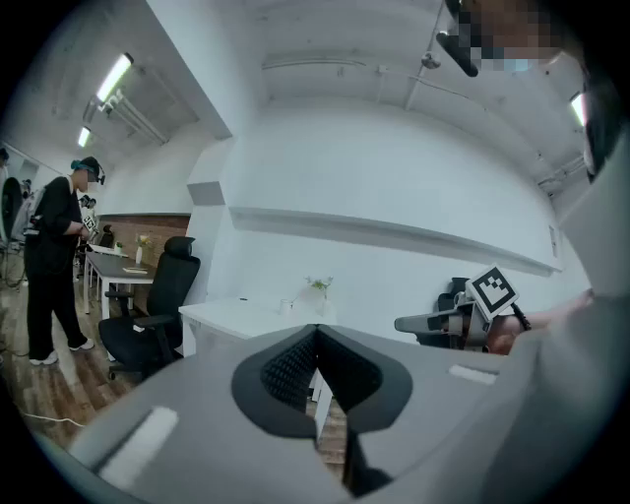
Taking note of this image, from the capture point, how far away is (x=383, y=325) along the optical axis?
1.011m

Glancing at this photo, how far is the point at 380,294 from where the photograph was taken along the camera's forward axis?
105.3cm

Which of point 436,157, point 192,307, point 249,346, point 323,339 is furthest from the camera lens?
point 436,157

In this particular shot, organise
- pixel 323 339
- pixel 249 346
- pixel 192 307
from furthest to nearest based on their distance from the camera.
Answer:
pixel 192 307
pixel 323 339
pixel 249 346

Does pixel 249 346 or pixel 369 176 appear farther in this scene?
pixel 369 176

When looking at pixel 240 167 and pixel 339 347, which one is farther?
pixel 240 167

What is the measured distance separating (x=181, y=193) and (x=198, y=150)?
0.643 m

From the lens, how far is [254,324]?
2.103 feet

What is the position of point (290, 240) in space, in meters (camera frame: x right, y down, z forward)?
(-0.195, -0.085, 1.179)

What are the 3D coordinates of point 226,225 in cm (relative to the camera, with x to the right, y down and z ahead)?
(-74.0, -21.3, 113.2)

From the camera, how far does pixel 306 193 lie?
1.064 m

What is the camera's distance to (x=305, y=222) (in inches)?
47.06

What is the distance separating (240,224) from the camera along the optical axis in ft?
4.080

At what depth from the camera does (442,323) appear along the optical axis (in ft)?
0.537

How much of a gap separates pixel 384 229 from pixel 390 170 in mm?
492

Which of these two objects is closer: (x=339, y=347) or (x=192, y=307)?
(x=339, y=347)

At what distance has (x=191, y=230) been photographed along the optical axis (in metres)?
1.083

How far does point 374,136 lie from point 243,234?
4.923 ft

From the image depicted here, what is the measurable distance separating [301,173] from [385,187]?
0.660 metres

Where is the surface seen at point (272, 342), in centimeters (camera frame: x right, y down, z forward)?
(-2.5, 5.4, 7.8)

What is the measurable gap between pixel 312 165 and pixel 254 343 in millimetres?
1273

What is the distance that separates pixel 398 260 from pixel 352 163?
0.855 m

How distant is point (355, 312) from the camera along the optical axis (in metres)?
1.046
